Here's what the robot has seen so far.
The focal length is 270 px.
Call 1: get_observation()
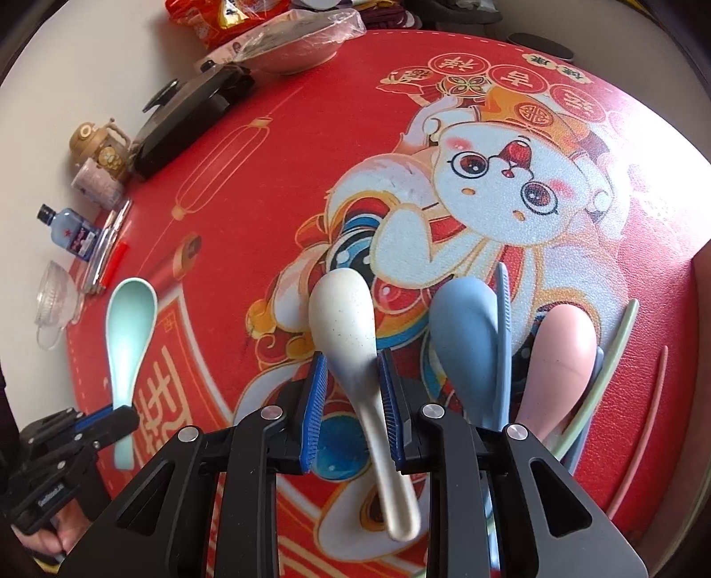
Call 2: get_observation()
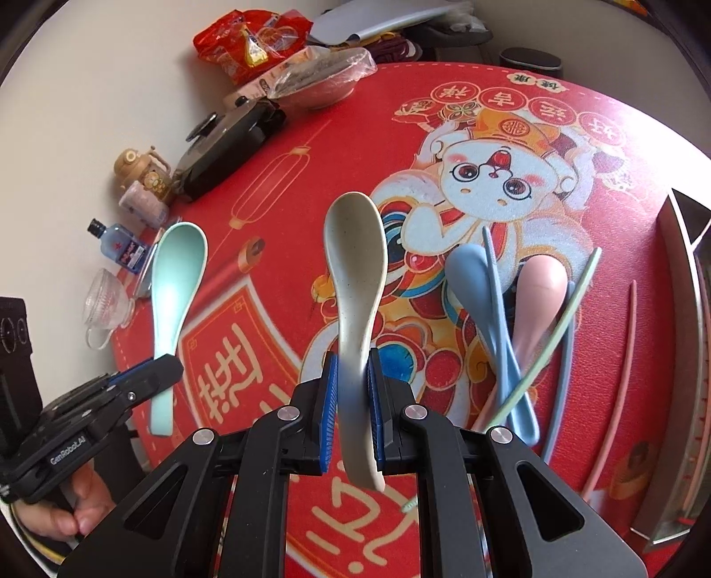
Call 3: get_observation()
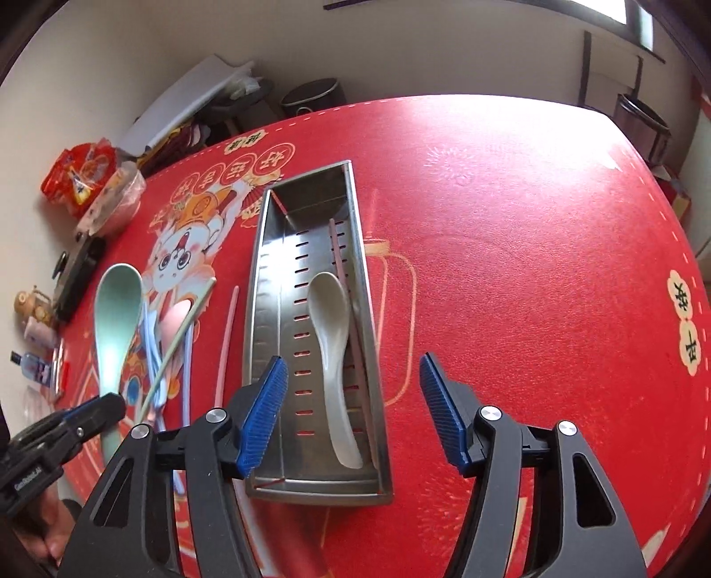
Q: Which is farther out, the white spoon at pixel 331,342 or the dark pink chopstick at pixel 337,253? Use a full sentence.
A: Comparing how far the white spoon at pixel 331,342 and the dark pink chopstick at pixel 337,253 are from the camera, the farther is the dark pink chopstick.
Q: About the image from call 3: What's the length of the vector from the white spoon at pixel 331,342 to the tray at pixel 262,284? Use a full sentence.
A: Between the white spoon at pixel 331,342 and the tray at pixel 262,284, the distance is 7.5 cm.
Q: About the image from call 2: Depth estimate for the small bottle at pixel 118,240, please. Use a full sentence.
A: The camera sees the small bottle at pixel 118,240 at a depth of 38.1 cm.
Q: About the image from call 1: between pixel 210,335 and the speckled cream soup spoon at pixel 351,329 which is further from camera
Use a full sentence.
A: Of the two, pixel 210,335 and the speckled cream soup spoon at pixel 351,329, the farther is pixel 210,335.
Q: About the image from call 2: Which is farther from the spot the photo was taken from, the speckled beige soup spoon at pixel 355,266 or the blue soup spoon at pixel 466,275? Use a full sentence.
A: Between the speckled beige soup spoon at pixel 355,266 and the blue soup spoon at pixel 466,275, the more distant from the lens is the blue soup spoon.
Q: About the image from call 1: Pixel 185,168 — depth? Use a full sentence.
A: Pixel 185,168 has a depth from the camera of 28.9 cm.
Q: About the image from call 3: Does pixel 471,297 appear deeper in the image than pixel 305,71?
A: no
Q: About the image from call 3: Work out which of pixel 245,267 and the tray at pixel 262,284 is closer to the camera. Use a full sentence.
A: Of pixel 245,267 and the tray at pixel 262,284, nearest the camera position is the tray at pixel 262,284.
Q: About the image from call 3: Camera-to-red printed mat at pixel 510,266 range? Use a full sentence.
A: The camera sees the red printed mat at pixel 510,266 at a depth of 19.7 cm.
